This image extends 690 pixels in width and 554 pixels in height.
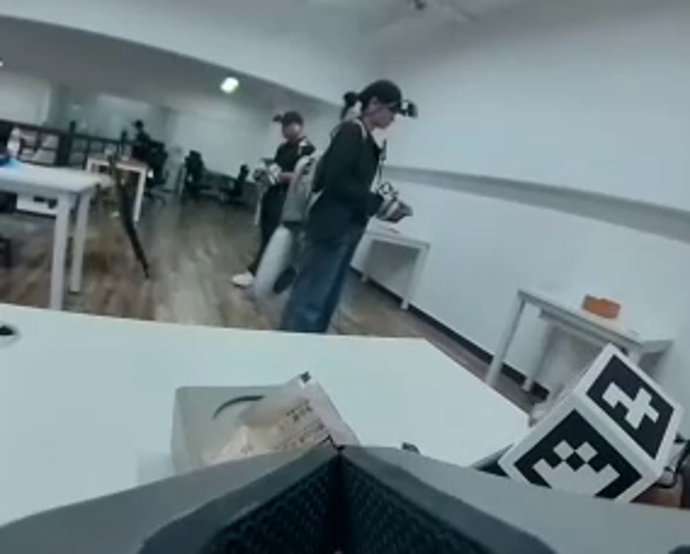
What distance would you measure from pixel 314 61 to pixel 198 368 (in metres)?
4.512

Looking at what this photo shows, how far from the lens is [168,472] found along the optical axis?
255 millimetres

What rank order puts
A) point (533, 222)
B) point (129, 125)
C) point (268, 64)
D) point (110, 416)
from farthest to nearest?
point (129, 125), point (268, 64), point (533, 222), point (110, 416)

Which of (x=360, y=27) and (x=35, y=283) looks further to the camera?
(x=360, y=27)

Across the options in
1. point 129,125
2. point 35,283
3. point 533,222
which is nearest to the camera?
point 35,283

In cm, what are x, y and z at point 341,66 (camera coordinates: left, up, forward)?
(3.4, 261.1, 417.6)

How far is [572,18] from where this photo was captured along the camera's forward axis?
216.3 centimetres

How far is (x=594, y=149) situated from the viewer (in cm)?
210.8

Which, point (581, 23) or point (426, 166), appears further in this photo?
point (426, 166)

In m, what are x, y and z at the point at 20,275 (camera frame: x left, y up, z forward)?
(2.086, -0.006, 1.899)

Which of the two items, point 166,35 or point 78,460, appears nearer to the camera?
point 78,460

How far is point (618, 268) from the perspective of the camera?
6.632ft

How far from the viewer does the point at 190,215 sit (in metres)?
5.368

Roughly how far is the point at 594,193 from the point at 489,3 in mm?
2022

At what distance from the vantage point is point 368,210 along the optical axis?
158.1cm

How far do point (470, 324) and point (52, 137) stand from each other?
197.27 inches

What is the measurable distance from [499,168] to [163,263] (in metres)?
2.933

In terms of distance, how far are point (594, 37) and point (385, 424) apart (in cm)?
301.4

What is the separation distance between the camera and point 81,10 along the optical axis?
277.4cm

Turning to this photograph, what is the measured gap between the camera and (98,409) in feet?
0.956

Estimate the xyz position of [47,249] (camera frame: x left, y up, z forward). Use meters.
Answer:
(2.385, 0.211, 2.453)

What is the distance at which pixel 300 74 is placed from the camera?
13.166ft

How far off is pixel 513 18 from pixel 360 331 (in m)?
2.985
